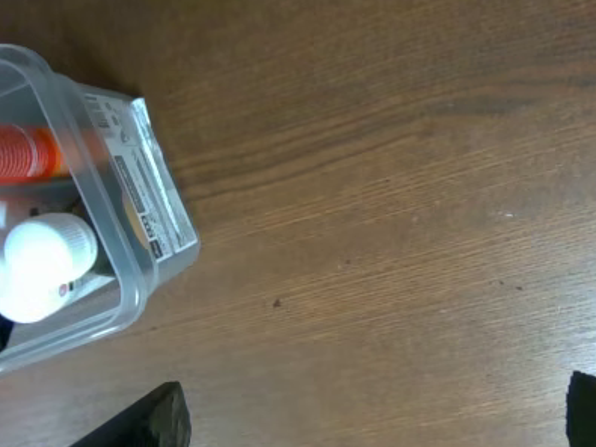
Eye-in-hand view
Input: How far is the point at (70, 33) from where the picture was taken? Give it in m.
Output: Roughly 0.32 m from the viewpoint.
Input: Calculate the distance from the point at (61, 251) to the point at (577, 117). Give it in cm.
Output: roughly 27 cm
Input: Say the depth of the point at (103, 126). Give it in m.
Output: Roughly 0.26 m from the viewpoint.
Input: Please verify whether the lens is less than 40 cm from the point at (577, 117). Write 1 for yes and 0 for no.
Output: 1
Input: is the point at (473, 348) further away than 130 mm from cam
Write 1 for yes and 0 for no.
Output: 1
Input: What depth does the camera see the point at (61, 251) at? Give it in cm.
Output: About 22 cm.
